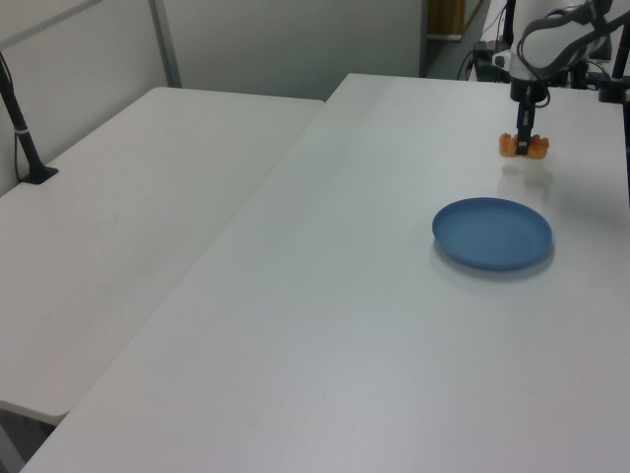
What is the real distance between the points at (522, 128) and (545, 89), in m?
0.092
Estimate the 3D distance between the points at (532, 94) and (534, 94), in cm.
0.4
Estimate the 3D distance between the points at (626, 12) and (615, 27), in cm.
2.7
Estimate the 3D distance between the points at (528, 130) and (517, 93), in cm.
8.2
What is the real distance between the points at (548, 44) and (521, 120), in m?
0.253
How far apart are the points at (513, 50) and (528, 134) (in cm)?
17.9
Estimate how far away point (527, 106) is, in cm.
126.3
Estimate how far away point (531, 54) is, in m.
1.087
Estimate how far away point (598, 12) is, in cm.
98.5
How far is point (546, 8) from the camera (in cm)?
113.7
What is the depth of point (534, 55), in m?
1.083
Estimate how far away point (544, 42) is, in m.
1.061
